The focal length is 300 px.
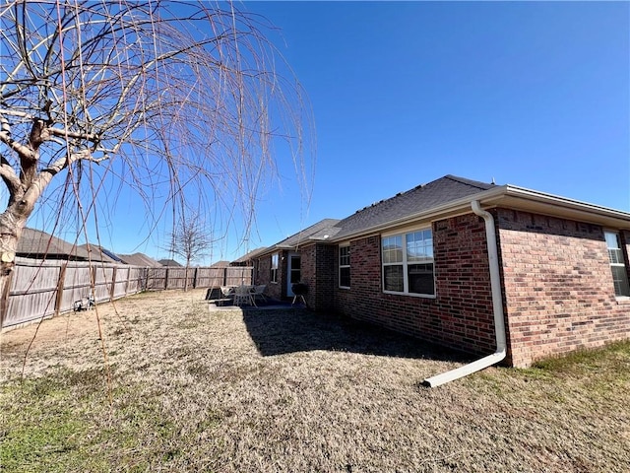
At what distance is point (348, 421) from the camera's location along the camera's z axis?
3205 mm

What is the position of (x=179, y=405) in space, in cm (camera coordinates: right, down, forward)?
(-160, 200, 356)

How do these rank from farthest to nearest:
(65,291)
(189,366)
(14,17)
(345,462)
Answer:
(65,291)
(189,366)
(345,462)
(14,17)

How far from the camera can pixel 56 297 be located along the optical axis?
9203mm

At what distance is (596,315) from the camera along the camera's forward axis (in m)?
5.76

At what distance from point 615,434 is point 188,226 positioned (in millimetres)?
4488

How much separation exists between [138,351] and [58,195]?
490 cm

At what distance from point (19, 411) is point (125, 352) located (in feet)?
7.35

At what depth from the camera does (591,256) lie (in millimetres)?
6031

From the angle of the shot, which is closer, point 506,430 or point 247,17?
point 247,17

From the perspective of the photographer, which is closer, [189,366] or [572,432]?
[572,432]

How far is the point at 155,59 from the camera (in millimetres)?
1550

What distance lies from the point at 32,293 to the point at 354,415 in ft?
30.5

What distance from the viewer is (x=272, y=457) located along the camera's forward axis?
268 cm

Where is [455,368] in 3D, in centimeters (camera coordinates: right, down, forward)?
(214, 200, 459)

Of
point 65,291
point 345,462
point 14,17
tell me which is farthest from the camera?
point 65,291

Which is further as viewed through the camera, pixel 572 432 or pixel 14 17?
pixel 572 432

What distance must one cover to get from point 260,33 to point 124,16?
72 cm

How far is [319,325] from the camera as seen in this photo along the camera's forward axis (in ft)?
25.7

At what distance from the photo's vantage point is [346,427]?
3102 mm

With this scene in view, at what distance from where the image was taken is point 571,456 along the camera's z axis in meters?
2.69

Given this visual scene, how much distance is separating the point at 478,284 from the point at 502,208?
133 cm

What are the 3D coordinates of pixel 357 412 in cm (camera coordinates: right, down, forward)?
(48, 197, 337)
